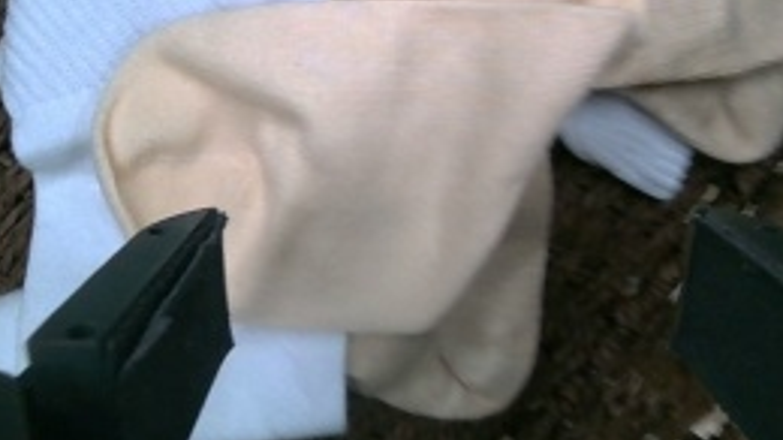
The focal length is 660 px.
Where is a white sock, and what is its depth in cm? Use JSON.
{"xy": [609, 134], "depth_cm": 17.9}
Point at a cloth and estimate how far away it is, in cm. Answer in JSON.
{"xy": [356, 131], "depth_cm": 14.7}
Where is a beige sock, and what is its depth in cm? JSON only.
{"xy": [745, 31], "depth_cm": 16.6}
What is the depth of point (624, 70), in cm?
16.8
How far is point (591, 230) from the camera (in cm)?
18.8
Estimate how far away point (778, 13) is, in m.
0.17
